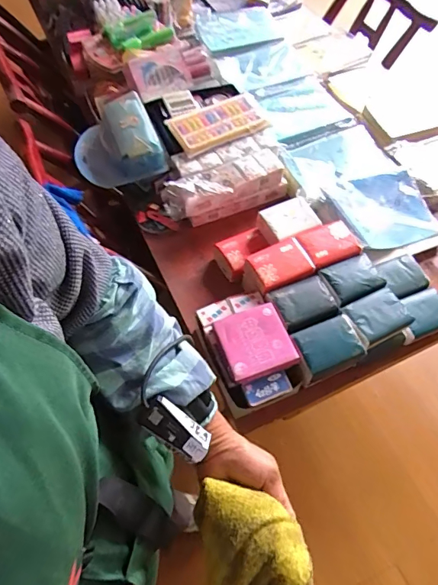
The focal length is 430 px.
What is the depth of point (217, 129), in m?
1.057
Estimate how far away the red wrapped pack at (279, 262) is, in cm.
90.5
